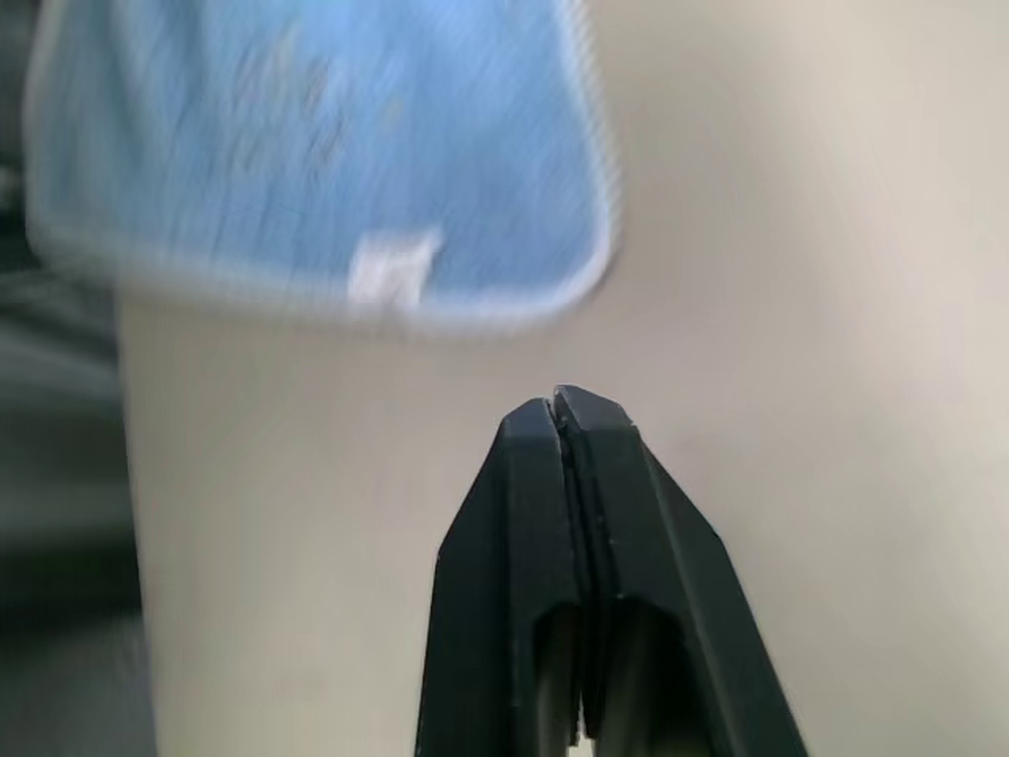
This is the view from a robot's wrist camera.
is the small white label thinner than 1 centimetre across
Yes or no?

No

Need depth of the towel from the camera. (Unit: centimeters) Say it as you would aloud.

Twenty-one centimetres

